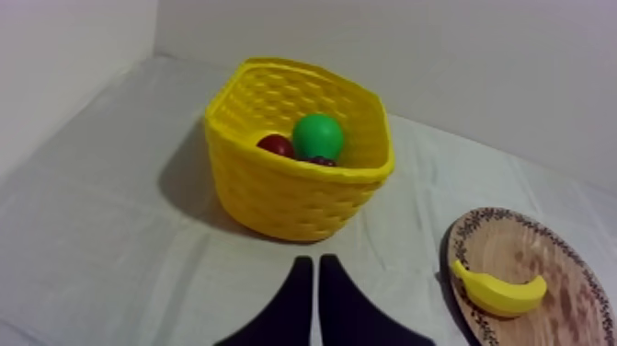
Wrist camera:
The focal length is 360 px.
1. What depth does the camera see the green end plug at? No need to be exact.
not in frame
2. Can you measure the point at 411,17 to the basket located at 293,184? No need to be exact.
441 mm
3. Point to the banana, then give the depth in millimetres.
500,289, 317 mm
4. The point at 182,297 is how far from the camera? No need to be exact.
279 mm
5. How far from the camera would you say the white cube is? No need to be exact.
not visible
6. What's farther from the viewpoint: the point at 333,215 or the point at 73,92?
the point at 73,92
